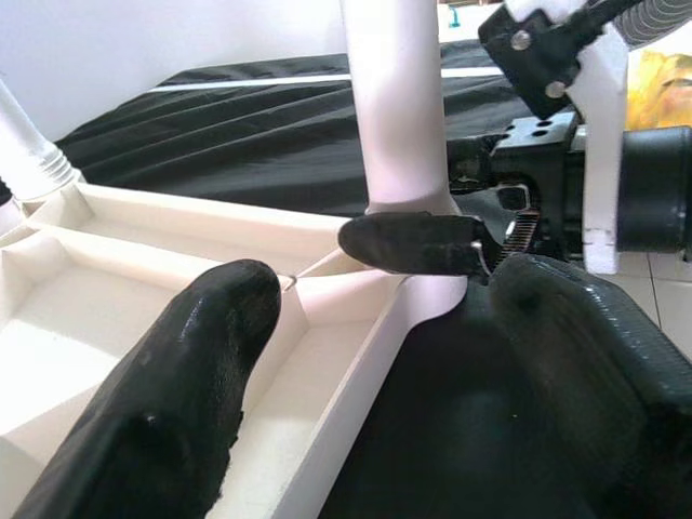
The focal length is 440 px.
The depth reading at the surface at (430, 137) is 191 mm.
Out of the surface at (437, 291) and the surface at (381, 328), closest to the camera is the surface at (381, 328).
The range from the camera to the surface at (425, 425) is 204 mm.
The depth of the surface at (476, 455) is 189 mm.
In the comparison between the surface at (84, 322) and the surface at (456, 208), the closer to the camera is the surface at (456, 208).
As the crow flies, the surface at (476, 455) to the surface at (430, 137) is 139 mm.
